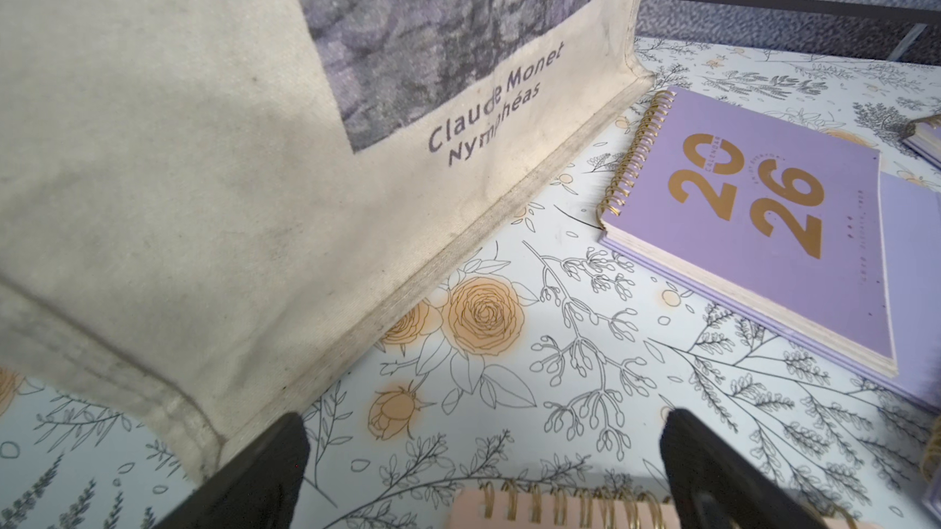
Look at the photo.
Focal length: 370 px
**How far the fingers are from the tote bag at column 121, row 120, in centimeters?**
10.7 cm, roughly.

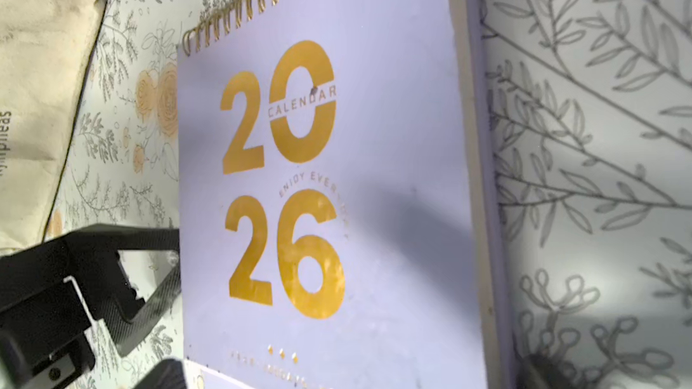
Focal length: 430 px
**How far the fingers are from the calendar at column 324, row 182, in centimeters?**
5.0 cm, roughly.

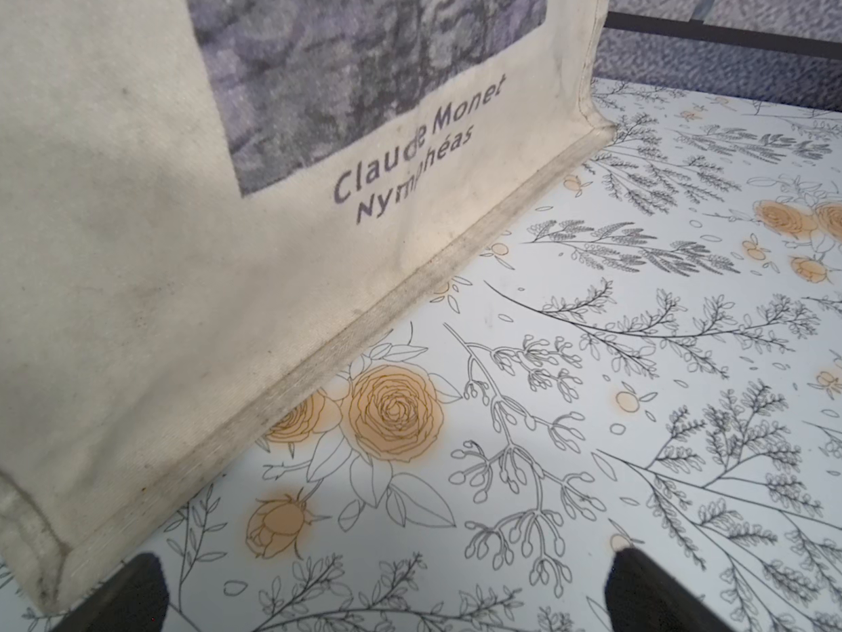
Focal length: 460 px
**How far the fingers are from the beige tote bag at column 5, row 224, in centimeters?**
10.0 cm, roughly.

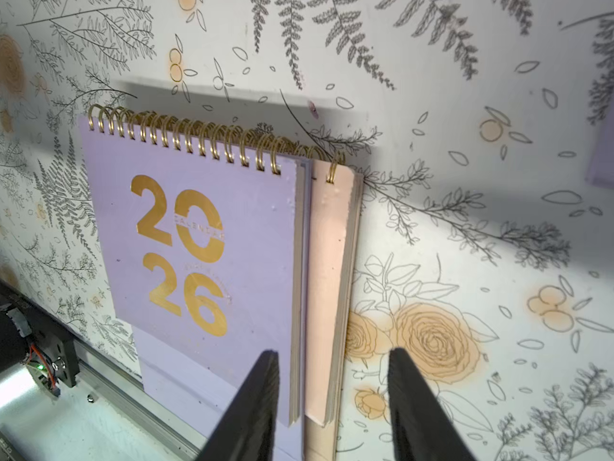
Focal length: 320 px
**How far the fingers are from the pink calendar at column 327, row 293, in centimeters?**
5.3 cm, roughly.

